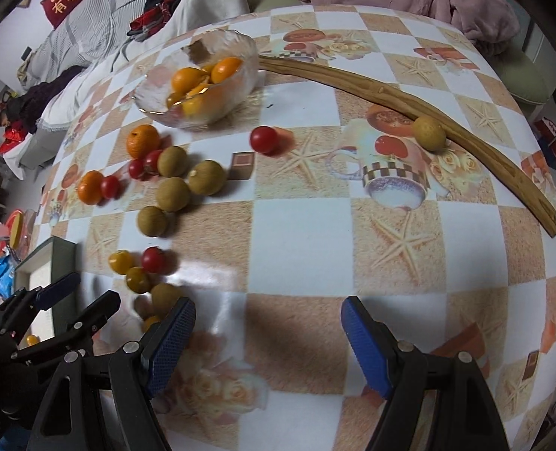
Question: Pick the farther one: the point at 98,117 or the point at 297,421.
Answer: point at 98,117

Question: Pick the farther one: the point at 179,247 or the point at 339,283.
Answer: point at 179,247

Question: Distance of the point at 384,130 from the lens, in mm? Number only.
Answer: 158

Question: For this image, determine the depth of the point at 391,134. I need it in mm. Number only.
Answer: 156

